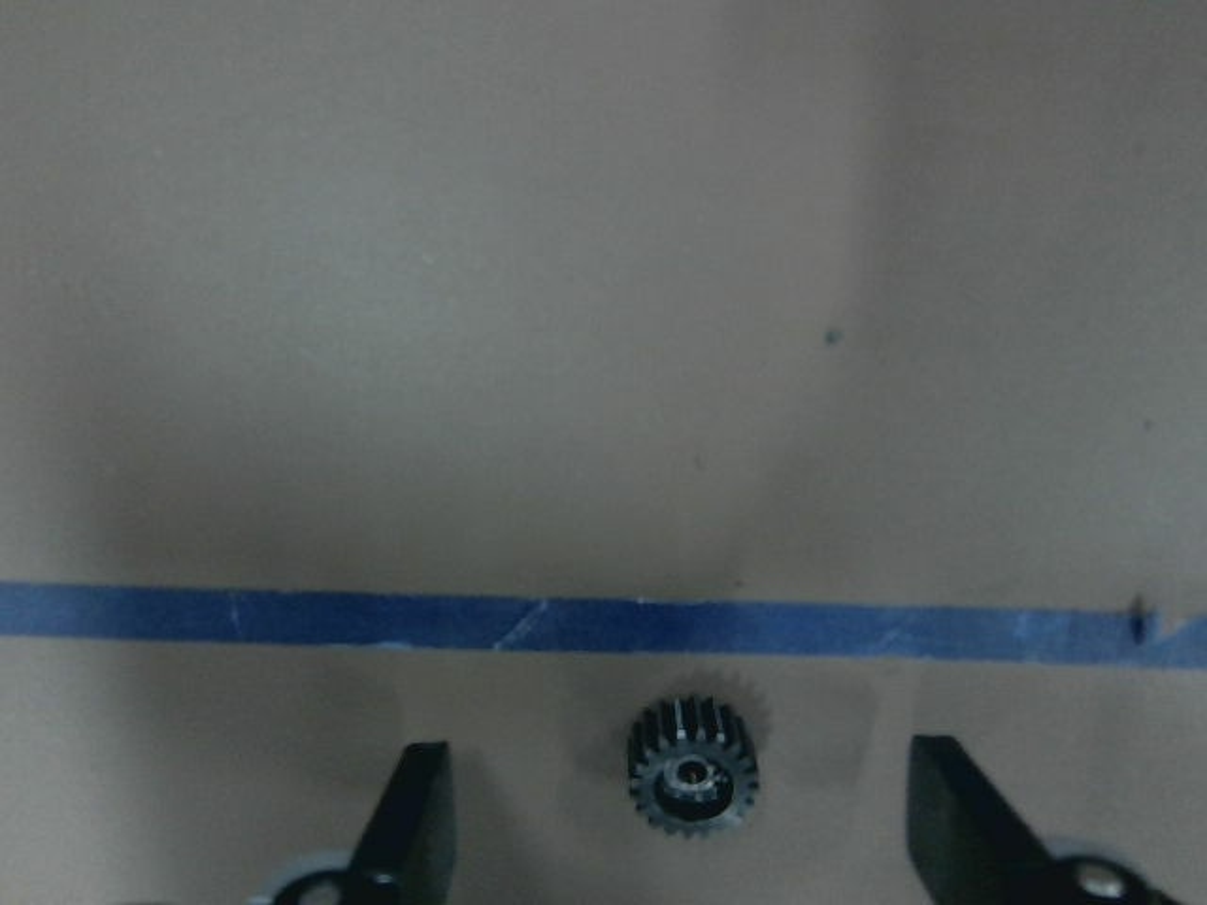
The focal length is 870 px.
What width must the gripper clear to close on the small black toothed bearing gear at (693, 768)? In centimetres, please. 2.1 centimetres.
